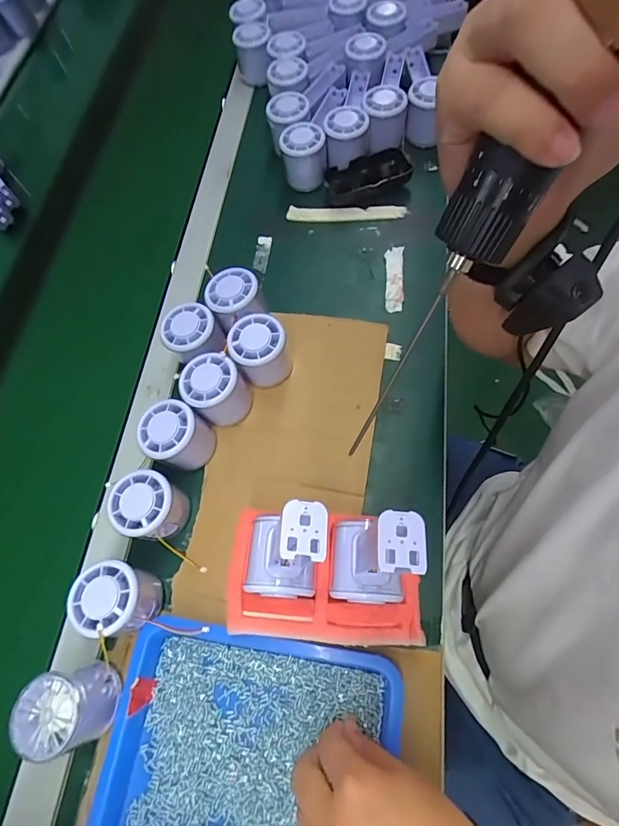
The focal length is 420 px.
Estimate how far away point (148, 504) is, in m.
0.366
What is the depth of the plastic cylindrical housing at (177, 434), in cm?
41.5
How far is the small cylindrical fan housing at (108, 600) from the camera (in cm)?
36.2
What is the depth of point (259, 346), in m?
0.407
